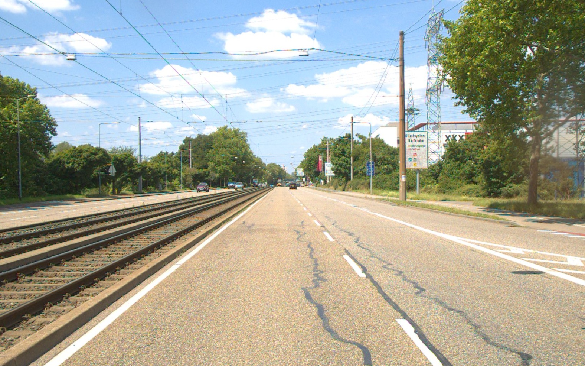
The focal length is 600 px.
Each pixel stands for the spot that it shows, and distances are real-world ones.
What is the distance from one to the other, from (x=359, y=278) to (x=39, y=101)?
55132 mm

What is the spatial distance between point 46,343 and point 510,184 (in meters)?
52.4

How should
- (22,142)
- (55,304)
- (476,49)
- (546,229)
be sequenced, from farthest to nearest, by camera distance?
(22,142) > (476,49) > (546,229) > (55,304)

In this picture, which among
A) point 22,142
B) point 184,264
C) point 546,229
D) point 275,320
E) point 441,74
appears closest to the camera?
point 275,320

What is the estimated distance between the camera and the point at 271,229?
19671 millimetres

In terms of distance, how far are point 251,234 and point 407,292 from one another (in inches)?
376

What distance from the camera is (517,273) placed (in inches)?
404

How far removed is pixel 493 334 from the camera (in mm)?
6086

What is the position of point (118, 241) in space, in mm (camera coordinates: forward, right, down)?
(17045, -4907, 1579)

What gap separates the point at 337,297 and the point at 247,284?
1.61m

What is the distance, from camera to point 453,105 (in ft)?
104

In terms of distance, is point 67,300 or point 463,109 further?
point 463,109

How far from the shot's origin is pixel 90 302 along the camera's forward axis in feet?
26.9

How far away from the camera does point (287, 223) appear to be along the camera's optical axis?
74.5 ft

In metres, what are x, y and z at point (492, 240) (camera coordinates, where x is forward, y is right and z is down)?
(15.68, 5.25, 1.45)

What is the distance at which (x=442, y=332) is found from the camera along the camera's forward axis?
632 centimetres

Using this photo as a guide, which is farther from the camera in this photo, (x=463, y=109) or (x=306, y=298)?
(x=463, y=109)

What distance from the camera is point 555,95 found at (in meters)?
30.9

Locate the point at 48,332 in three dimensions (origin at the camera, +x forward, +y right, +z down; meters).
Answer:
(6.34, -2.56, 1.49)

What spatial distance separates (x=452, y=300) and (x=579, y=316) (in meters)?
1.58

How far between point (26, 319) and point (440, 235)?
12.7m

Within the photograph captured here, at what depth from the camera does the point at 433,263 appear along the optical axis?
11511mm

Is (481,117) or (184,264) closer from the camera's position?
(184,264)
